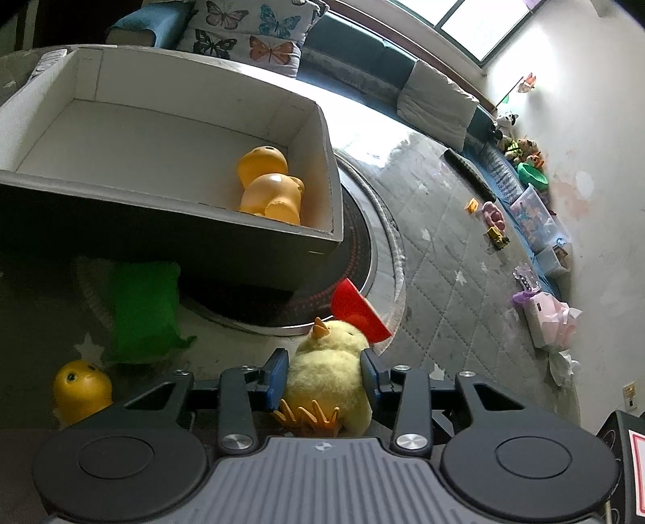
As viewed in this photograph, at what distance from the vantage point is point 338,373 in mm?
137

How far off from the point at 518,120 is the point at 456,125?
0.759 metres

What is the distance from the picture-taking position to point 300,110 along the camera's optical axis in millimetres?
269

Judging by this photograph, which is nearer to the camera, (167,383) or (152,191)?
(167,383)

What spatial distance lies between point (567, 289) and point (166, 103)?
2.214 m

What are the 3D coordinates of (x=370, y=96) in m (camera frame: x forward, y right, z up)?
(1.567, 0.283, 1.152)

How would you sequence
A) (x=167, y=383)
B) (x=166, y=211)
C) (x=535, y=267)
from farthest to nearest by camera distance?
(x=535, y=267)
(x=166, y=211)
(x=167, y=383)

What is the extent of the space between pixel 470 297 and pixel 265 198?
0.282 m

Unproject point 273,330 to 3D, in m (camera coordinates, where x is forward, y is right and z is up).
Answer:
(0.206, -0.036, -0.032)

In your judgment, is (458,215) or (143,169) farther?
(458,215)

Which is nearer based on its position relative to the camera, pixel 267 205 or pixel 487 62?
pixel 267 205

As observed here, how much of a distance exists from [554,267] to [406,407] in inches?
77.18

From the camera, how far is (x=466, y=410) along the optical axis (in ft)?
0.239

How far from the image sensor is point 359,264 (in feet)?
0.925

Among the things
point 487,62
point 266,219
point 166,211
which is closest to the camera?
point 166,211

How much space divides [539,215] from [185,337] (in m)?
2.062

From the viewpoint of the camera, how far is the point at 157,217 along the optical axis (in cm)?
13.3

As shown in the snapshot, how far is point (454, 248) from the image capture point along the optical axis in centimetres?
38.4

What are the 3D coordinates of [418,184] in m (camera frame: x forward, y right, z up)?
(0.430, 0.145, 0.154)

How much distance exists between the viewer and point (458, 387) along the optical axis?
0.285 feet

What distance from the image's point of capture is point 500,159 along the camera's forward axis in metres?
1.826

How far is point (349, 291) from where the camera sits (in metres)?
0.213

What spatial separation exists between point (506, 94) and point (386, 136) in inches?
97.51
